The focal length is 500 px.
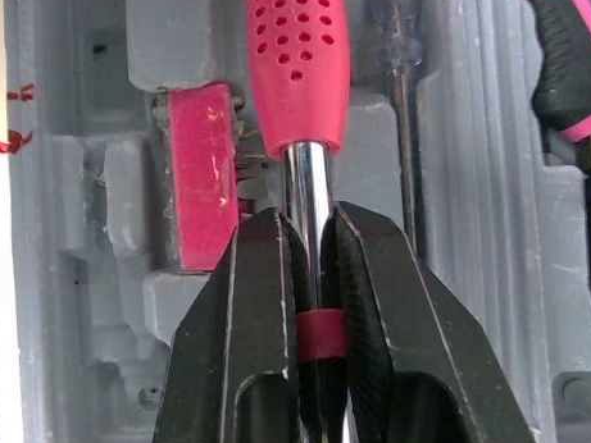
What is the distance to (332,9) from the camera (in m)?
0.104

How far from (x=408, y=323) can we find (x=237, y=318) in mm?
22

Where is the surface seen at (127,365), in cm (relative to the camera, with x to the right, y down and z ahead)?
(-4.5, 3.8, 13.3)

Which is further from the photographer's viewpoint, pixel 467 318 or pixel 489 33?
pixel 489 33

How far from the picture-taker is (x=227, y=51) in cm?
12.5

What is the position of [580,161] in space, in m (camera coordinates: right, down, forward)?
(0.070, -0.015, 0.128)

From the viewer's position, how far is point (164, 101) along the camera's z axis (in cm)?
12.4

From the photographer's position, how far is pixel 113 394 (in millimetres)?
134

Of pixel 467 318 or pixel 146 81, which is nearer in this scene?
pixel 467 318

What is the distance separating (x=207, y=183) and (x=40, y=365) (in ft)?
0.206

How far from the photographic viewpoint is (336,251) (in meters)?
0.090

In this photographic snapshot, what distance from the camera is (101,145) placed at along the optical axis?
0.129 meters

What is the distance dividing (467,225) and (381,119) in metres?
0.034

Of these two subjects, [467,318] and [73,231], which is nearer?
[467,318]

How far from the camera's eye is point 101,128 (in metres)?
0.129

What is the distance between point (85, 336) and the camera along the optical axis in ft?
0.431

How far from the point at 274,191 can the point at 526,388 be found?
79mm

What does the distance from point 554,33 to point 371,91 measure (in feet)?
0.154

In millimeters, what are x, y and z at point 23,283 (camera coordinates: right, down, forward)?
(-70, 16, 125)

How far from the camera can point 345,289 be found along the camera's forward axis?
0.271 feet
